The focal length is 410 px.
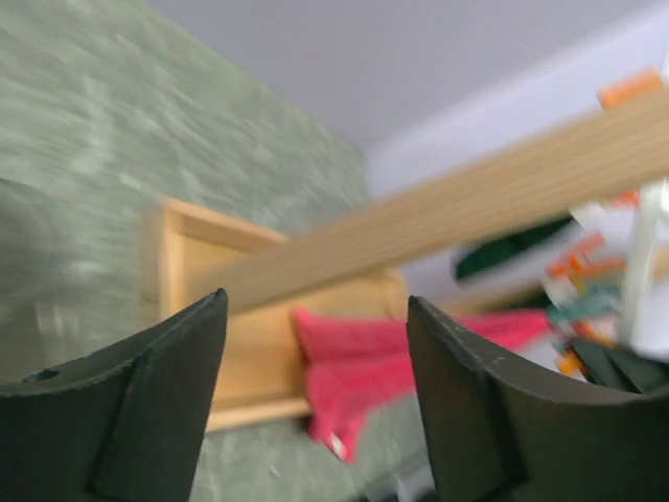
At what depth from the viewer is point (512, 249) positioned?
0.65 m

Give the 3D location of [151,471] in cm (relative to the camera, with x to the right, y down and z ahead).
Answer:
(-4.0, 4.7, 8.8)

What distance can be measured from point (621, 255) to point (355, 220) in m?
0.60

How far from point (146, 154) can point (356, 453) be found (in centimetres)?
52.8

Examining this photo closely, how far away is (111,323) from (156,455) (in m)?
0.35

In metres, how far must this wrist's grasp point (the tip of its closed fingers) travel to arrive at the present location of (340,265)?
0.15

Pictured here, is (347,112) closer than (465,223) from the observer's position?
No

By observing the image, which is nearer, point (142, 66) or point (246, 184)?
point (142, 66)

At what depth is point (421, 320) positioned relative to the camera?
12.4cm

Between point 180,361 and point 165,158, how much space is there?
1.515 feet

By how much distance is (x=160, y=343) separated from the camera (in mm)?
95

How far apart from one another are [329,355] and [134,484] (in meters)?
0.49

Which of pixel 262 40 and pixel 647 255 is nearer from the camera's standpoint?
pixel 647 255

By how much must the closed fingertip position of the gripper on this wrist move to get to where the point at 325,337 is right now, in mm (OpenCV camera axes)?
(-4, 99, 422)

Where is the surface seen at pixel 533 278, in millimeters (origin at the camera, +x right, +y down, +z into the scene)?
(384, 48, 779)

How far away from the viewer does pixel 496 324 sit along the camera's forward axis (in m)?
0.43

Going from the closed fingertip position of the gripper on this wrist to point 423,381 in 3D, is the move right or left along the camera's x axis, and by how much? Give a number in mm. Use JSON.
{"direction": "right", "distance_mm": 33}

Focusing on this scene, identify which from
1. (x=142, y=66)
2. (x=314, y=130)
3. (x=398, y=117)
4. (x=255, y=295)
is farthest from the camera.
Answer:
(x=398, y=117)

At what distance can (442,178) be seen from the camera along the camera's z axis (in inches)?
10.53

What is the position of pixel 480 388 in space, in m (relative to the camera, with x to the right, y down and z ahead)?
(0.027, 0.025, 0.075)

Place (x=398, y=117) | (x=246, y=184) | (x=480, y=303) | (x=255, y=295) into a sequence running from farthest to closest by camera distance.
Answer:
(x=398, y=117) > (x=480, y=303) > (x=246, y=184) > (x=255, y=295)

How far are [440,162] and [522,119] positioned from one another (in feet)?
0.61

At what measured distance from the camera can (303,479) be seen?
1.745 ft

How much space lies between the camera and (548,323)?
418 millimetres

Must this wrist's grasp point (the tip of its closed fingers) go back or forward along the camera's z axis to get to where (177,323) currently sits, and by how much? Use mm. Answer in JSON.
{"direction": "back", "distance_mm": 39}

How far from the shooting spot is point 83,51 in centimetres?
45.6

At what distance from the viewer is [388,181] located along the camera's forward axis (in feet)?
3.30
